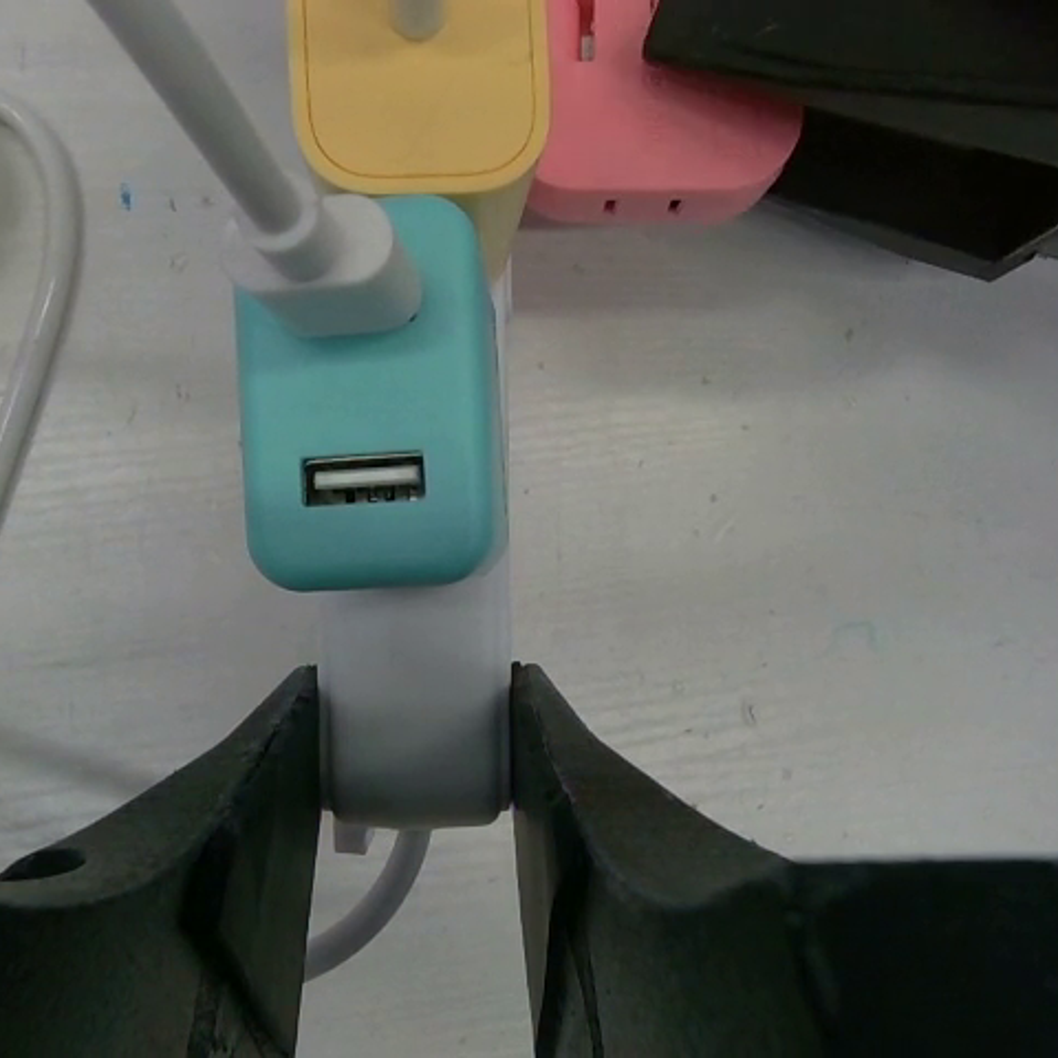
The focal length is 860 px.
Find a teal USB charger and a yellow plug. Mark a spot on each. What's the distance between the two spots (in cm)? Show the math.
Teal USB charger: at (371, 430), depth ~ 10.1 cm
Yellow plug: at (444, 115), depth ~ 11.4 cm
Difference in the image plane ~ 4.5 cm
Depth difference = 11.4 - 10.1 = 1.3 cm
Total distance = sqrt(difference in the image plane**2 + depth difference**2) = sqrt(4.5**2 + 1.3**2) = 4.7 cm
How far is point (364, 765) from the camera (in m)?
0.13
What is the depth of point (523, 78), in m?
0.12
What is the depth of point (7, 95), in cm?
19.5
